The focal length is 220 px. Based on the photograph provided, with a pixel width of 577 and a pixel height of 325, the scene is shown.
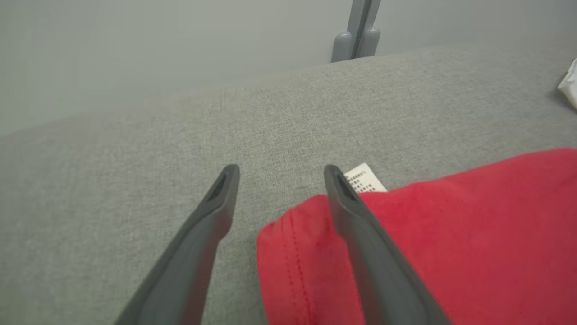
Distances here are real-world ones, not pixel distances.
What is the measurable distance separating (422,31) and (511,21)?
25.6 cm

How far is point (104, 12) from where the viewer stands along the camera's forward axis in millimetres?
339

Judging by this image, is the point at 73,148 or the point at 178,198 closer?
the point at 178,198

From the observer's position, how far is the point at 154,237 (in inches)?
4.94

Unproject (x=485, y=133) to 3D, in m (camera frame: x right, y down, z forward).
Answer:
(0.143, -0.017, 0.156)

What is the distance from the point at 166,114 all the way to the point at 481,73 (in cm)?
29.1

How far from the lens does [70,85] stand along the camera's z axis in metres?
0.422

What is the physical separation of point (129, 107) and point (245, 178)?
148 mm

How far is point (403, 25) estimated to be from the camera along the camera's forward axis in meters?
0.479

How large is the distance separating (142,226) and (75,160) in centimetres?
9.4

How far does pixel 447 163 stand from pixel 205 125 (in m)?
0.178

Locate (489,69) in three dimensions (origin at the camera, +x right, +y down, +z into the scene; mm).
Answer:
(193, -84, 204)

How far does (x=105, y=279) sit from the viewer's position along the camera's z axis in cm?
11.4

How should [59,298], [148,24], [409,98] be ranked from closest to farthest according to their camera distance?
[59,298], [409,98], [148,24]

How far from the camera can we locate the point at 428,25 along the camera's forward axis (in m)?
0.490

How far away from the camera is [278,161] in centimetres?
15.1

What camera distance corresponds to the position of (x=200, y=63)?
44.8 centimetres

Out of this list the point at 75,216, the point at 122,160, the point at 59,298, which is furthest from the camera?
the point at 122,160

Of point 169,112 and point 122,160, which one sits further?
point 169,112

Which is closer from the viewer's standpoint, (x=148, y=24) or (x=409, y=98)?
(x=409, y=98)

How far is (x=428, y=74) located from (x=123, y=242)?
0.272 metres

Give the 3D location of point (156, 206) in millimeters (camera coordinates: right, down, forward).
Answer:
(-82, 31, 136)

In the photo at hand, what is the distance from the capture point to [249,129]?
17.2cm
